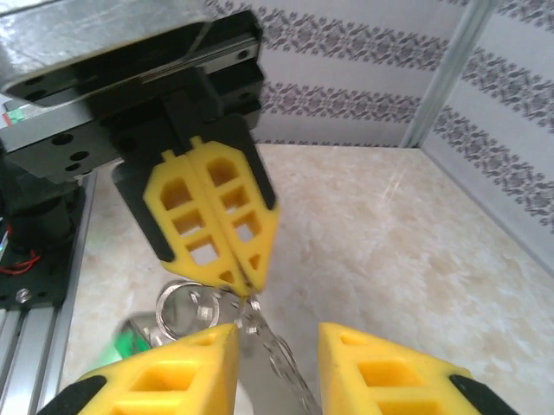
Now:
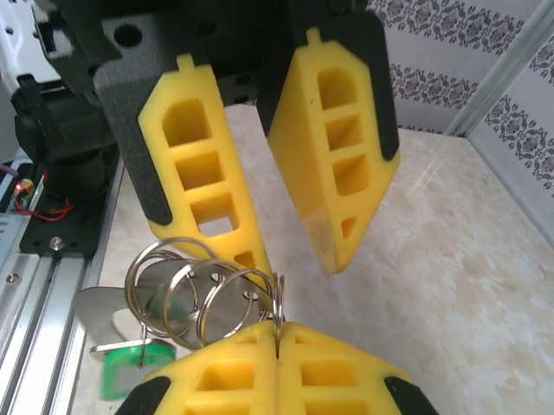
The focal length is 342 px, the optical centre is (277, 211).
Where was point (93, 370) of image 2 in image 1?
out of view
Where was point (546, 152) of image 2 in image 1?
[490, 151]
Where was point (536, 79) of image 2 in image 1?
[469, 89]
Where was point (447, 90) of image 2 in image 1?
[394, 107]
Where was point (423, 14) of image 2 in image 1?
[359, 42]
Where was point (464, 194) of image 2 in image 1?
[423, 199]
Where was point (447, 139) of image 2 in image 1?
[402, 151]
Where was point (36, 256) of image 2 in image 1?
[3, 310]
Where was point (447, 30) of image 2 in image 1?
[383, 54]
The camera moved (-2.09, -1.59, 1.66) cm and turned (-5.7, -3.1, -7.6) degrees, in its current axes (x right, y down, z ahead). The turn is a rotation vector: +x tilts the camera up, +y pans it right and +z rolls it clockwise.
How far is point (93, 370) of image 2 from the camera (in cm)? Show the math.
In image 1: out of view, so can't triangulate
Depth by eye: about 29.6 cm
